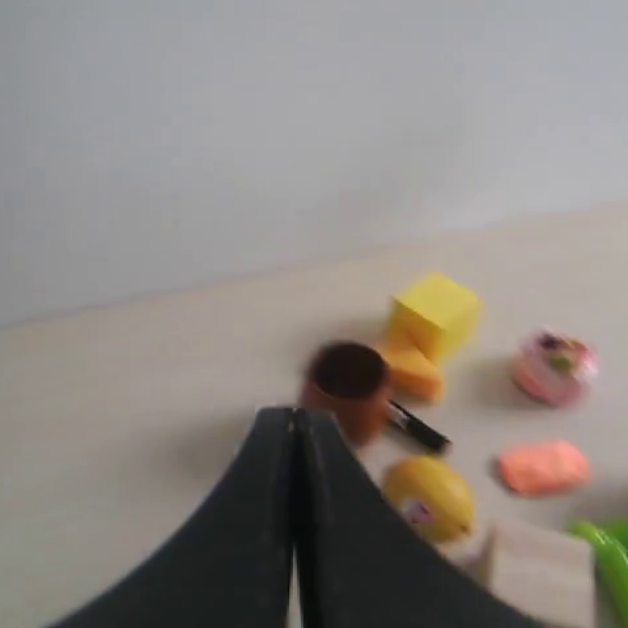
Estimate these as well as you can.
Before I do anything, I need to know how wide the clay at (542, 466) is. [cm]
3.9 centimetres

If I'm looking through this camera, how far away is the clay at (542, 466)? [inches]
20.1 inches

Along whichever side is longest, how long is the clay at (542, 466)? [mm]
77 millimetres

